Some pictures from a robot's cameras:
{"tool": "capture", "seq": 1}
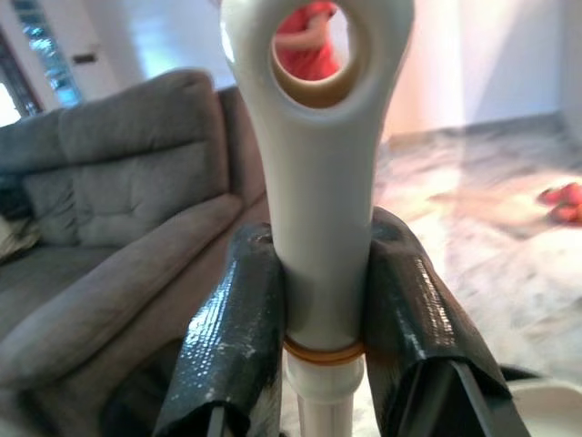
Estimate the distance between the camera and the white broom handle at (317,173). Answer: Measured from the camera, the white broom handle at (317,173) is 0.064 meters away.
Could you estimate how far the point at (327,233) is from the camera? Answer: The point at (327,233) sits 0.071 meters from the camera.
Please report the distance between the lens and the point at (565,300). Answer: Along the camera's viewing axis, the point at (565,300) is 1.107 meters out.
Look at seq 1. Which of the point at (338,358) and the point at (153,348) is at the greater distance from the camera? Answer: Looking at the point at (338,358) and the point at (153,348), the one further back is the point at (153,348).
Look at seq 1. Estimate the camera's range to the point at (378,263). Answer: By my estimate, the point at (378,263) is 0.077 meters from the camera.
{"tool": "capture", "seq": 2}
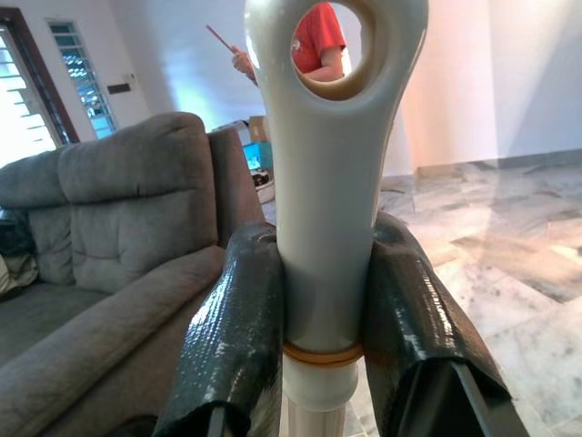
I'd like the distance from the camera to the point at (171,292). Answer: The image puts the point at (171,292) at a depth of 0.874 meters.
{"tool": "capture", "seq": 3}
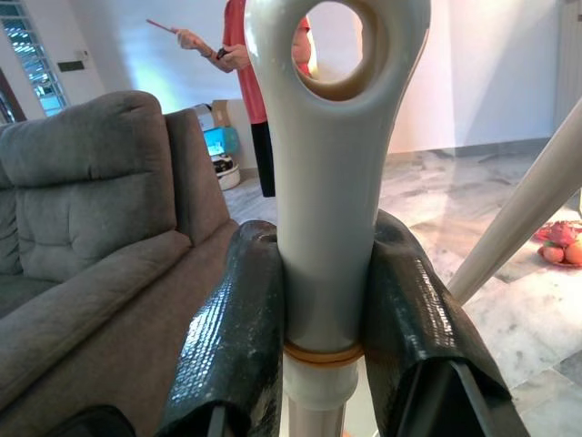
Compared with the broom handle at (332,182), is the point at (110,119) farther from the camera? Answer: yep
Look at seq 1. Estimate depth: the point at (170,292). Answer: The camera sees the point at (170,292) at a depth of 0.862 meters.
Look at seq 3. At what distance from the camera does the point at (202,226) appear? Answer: The depth at the point at (202,226) is 1.068 meters.
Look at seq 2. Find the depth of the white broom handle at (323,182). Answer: By my estimate, the white broom handle at (323,182) is 0.067 meters from the camera.
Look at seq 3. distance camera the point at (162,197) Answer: The distance between the camera and the point at (162,197) comes out to 0.972 meters.
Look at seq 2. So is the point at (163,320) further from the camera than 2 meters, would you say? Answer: nope
